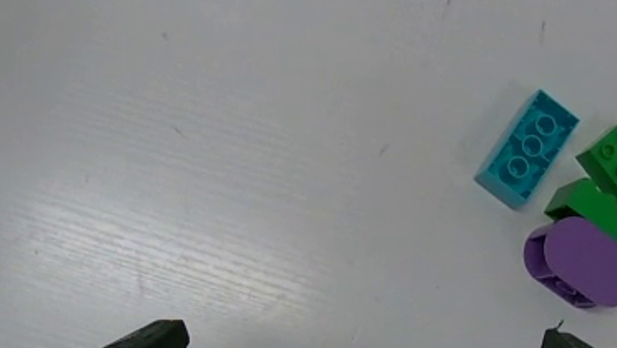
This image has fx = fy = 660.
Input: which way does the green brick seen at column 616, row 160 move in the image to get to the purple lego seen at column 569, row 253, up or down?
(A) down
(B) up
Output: (A) down
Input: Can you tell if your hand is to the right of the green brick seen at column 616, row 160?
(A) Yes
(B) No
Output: (B) No
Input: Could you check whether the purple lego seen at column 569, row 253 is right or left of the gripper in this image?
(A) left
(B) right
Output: (B) right
